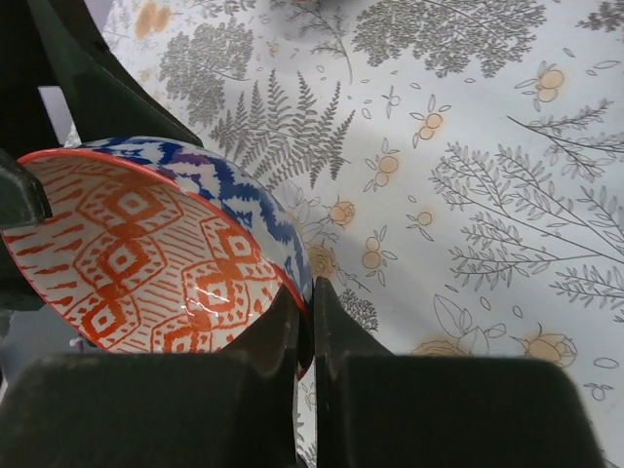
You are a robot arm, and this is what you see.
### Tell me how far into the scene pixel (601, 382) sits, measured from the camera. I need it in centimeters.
16.6 centimetres.

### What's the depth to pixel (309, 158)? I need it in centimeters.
28.1 centimetres.

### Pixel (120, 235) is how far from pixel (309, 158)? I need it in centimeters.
15.0 centimetres.

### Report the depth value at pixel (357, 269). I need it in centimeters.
24.6 centimetres.

